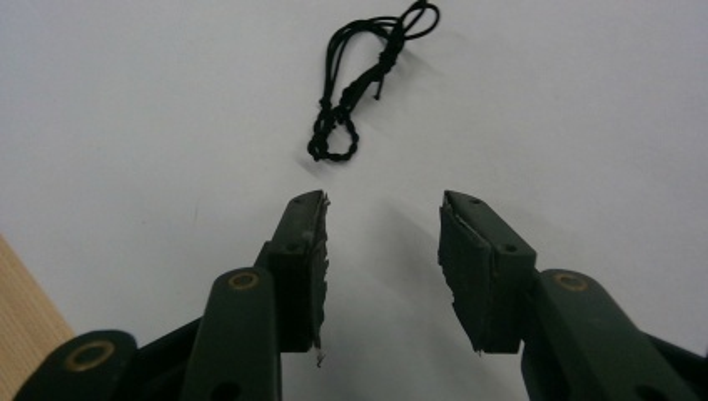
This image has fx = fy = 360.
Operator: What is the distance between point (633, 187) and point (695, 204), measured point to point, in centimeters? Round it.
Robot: about 2 cm
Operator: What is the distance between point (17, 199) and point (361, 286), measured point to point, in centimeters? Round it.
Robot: about 14 cm
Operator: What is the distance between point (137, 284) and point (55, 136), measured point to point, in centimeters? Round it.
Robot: about 8 cm
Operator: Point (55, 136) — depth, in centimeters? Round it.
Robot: about 15 cm
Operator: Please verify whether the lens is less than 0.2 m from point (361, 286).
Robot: yes
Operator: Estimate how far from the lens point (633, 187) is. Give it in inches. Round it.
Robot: about 5 in
